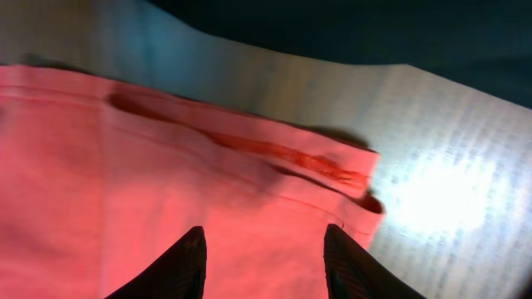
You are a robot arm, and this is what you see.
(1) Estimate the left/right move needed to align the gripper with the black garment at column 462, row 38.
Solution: right by 82 millimeters
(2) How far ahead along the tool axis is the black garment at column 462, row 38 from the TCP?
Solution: 48 millimeters
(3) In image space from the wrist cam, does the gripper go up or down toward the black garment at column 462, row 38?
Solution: up
